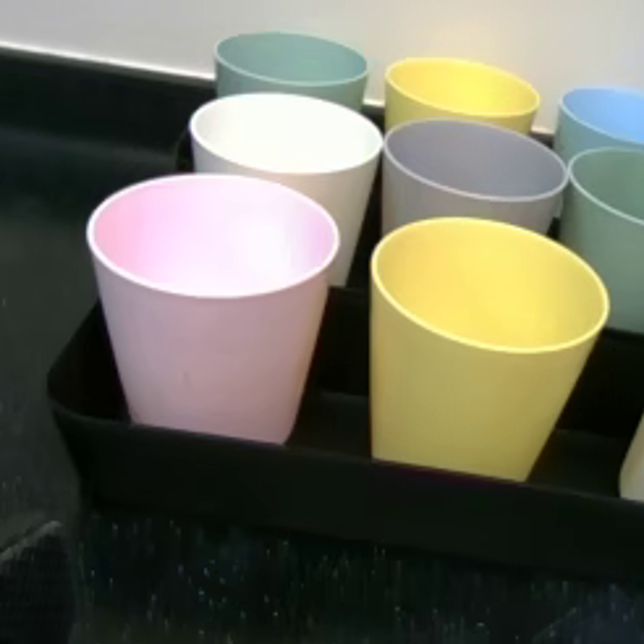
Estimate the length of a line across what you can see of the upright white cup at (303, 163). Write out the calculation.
Actual size ≈ 8.0 cm
Edges: (228, 98), (363, 214)
Size in pixels = √((363 - 228)² + (214 - 98)²) = 178 px
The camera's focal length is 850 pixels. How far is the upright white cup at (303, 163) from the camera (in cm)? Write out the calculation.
Depth = focal length × actual size / size in pixels = 850 × 8.0 / 178 = 38.2 cm
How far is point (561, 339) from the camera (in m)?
0.302
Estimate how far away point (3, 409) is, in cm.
31.9
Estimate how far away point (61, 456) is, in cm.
30.4
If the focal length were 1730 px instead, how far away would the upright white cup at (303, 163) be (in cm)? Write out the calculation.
Depth = focal length × actual size / size in pixels = 1730 × 8.0 / 178 = 77.8 cm
